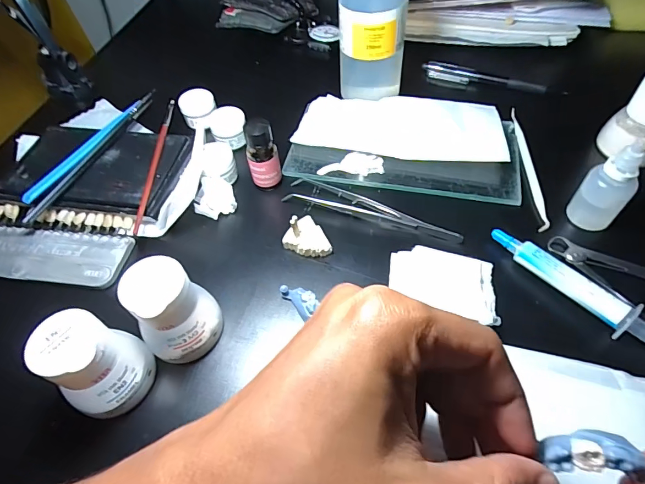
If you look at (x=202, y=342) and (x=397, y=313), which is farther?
(x=202, y=342)

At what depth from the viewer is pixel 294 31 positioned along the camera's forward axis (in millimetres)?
497

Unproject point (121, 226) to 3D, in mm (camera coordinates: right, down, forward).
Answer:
(-168, -13, 337)

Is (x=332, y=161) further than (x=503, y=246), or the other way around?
(x=332, y=161)

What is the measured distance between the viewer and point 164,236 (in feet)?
1.087

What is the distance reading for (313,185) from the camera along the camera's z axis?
1.146ft

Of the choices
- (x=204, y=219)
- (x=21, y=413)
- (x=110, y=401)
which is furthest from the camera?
(x=21, y=413)

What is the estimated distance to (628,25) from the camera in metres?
0.453

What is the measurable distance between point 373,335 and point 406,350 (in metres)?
0.012

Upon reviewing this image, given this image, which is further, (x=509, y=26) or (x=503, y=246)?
(x=509, y=26)

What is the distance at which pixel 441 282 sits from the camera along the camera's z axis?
11.13 inches

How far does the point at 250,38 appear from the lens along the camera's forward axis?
0.497m

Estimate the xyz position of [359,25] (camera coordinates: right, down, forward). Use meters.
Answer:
(0.032, -0.188, 0.350)

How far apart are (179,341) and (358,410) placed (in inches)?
6.15

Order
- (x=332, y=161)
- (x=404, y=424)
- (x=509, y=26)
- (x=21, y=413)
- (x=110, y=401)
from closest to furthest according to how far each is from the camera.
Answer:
(x=404, y=424) < (x=110, y=401) < (x=332, y=161) < (x=509, y=26) < (x=21, y=413)

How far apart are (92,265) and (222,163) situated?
0.131 meters

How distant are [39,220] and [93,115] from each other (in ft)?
0.573

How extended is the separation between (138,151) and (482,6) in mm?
409

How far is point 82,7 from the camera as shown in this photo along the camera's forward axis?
656 millimetres

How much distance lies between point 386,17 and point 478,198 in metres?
0.173

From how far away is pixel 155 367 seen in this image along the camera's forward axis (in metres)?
0.264

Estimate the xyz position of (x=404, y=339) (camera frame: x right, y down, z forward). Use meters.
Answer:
(0.027, 0.033, 0.135)

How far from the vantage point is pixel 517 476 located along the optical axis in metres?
0.142
